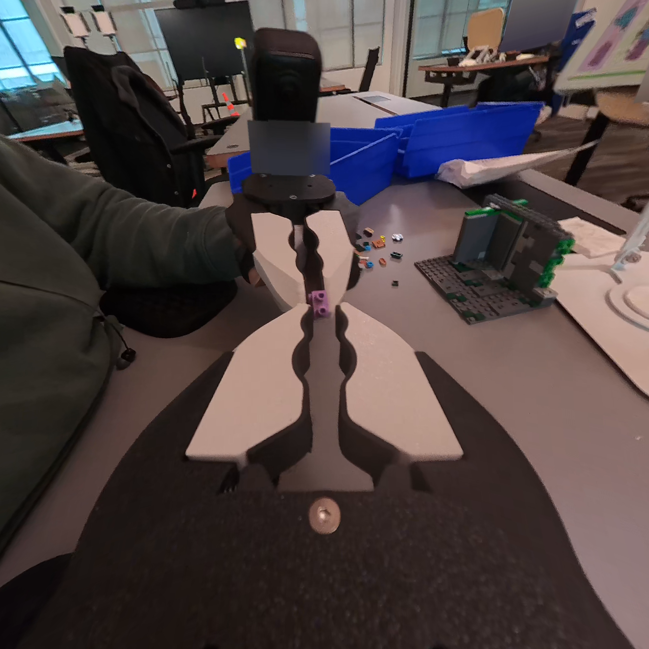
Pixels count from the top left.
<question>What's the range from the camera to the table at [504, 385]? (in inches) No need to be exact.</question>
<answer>Estimated at 9in.</answer>
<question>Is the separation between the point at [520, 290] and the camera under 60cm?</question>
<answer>yes</answer>
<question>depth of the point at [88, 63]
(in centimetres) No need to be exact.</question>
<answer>The camera is 93cm from the point at [88, 63].</answer>
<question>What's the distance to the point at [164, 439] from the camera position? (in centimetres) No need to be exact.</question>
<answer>7cm, roughly.</answer>
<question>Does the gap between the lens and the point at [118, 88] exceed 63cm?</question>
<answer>yes</answer>
